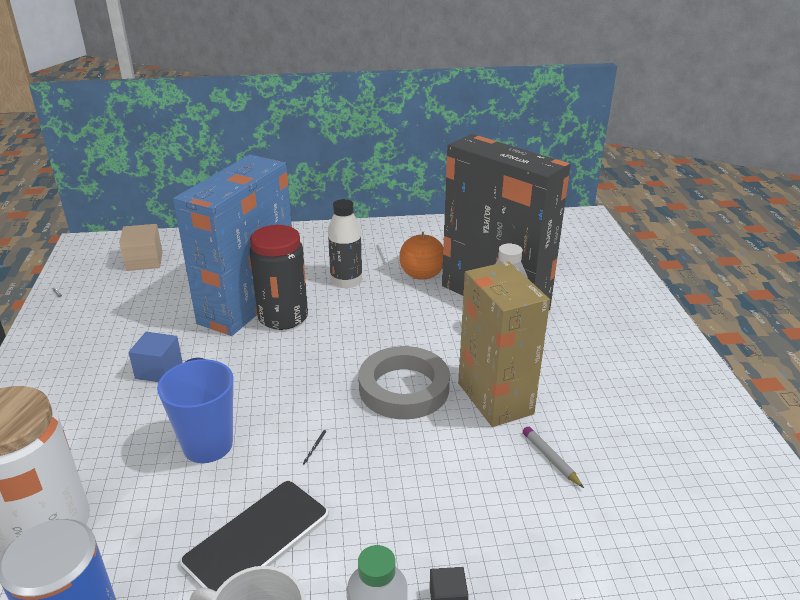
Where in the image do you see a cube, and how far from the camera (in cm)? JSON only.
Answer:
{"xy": [154, 356], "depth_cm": 92.0}

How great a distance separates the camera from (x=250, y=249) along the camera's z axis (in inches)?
39.22

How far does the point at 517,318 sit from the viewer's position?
798mm

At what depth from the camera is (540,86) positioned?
51.12 inches

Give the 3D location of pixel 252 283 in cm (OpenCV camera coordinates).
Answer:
(-20.7, -2.3, 103.7)

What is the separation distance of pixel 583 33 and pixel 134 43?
8.362 feet

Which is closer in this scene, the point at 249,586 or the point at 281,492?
the point at 249,586

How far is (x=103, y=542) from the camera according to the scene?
740mm

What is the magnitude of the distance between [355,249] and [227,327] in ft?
0.724

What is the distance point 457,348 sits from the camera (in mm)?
1006

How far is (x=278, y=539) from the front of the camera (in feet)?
2.405

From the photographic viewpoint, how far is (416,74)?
4.138 feet

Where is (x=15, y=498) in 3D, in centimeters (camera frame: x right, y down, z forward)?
(-34.9, 18.0, 67.1)

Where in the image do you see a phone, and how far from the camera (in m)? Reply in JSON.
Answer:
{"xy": [255, 535], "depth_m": 0.737}

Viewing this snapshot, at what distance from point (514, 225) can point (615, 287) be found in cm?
24.3

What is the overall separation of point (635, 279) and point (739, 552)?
0.508 meters

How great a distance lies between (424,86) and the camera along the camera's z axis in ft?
4.181

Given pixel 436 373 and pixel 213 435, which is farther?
pixel 436 373

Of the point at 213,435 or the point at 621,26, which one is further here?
the point at 621,26
